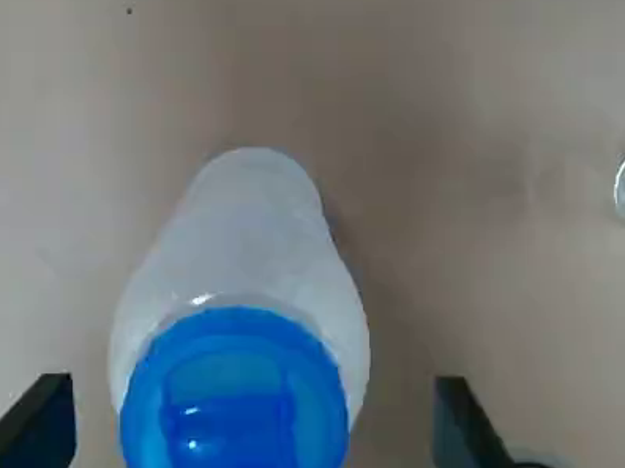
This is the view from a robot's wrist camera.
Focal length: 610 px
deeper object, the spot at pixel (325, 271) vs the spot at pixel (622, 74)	The spot at pixel (622, 74)
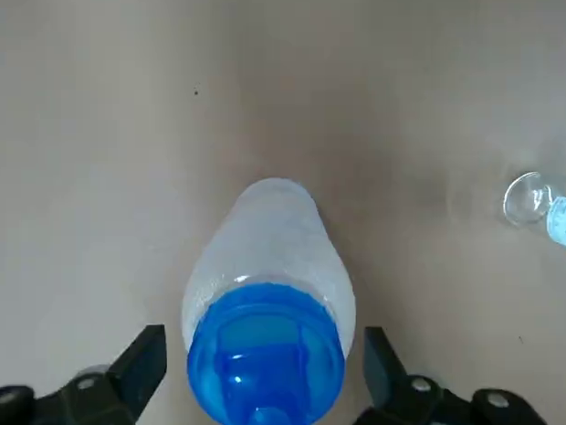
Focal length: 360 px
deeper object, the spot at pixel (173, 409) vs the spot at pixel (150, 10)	The spot at pixel (173, 409)
